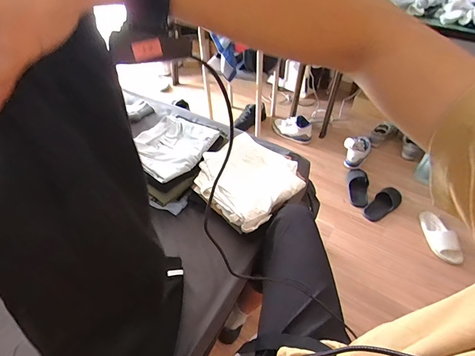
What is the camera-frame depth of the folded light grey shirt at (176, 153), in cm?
98.6
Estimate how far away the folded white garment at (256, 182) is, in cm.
95.3
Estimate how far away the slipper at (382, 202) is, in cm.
147.3
